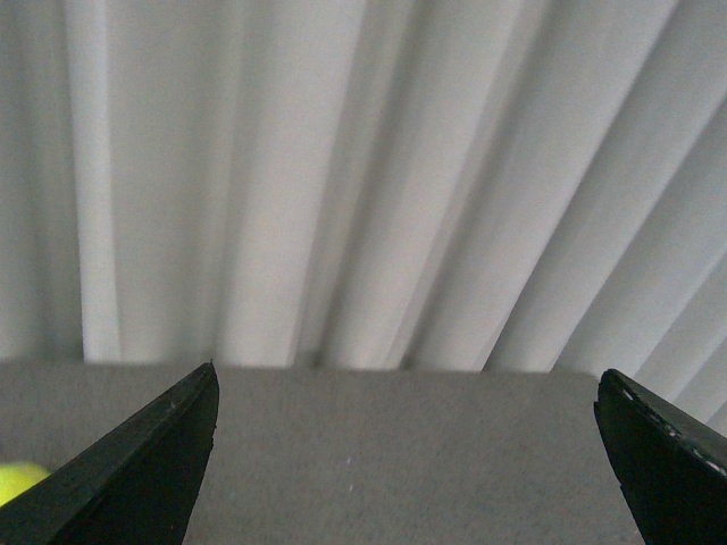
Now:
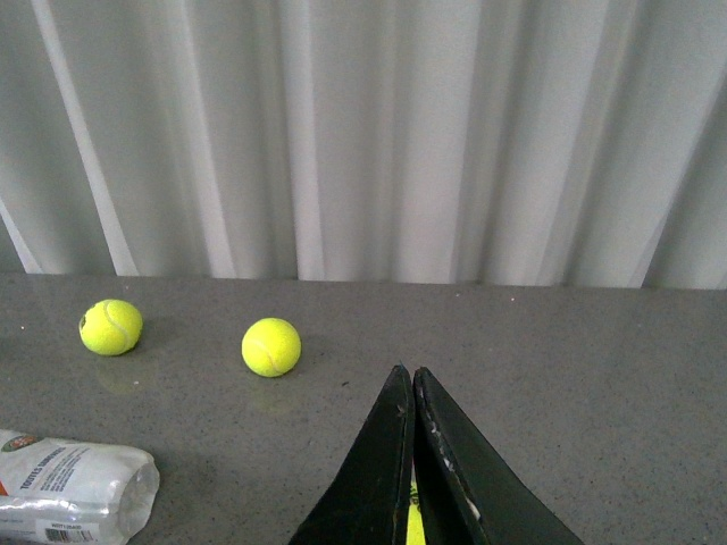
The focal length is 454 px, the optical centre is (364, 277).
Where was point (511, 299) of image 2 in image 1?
[356, 390]
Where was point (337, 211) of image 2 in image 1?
[144, 279]
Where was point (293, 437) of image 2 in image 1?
out of view
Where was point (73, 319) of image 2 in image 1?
out of view
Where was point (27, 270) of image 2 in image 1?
out of view
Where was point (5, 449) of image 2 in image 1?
out of view
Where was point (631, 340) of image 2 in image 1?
[474, 443]
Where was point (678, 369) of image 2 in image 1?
[518, 481]
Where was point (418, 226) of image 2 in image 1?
[253, 302]
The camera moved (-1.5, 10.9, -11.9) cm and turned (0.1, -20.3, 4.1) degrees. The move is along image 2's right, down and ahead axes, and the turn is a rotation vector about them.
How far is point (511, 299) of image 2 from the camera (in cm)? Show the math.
Same point in image 1: (356, 390)
Lens distortion: small
Without the rotation = (356, 390) rotated by (-0.1, 20.3, -4.1) degrees = (532, 392)
Parallax in y = 392 - 299 = 93 px
Pixels from centre = 392 - 277 = 115 px
Depth = (focal length * move down - pixels from centre * move ahead) / parallax = (454 * 10.9 - 115 * (-11.9)) / 93 = (4948.6 - (-1368.5)) / 93 = 6317.1 / 93 = 67.9 cm
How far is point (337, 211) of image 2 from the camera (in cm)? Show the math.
Same point in image 1: (144, 279)
Lens distortion: small
Without the rotation = (144, 279) rotated by (-0.1, 20.3, -4.1) degrees = (320, 288)
Parallax in y = 288 - 211 = 77 px
Pixels from centre = 288 - 277 = 11 px
Depth = (focal length * move down - pixels from centre * move ahead) / parallax = (454 * 10.9 - 11 * (-11.9)) / 77 = (4948.6 - (-130.9)) / 77 = 5079.5 / 77 = 66.0 cm
